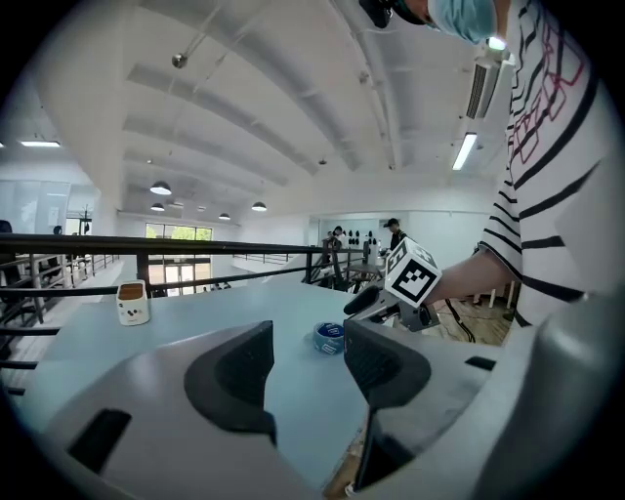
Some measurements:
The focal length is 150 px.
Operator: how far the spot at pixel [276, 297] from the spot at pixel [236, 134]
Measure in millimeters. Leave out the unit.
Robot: 4202
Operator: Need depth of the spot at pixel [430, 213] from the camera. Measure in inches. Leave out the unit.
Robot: 133.7
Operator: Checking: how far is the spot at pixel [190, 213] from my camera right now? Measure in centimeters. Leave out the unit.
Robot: 499.5
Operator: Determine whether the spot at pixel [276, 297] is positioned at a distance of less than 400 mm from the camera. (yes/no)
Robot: no
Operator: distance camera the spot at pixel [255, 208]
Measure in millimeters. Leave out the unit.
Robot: 4949
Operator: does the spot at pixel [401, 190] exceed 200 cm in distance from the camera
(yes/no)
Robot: yes
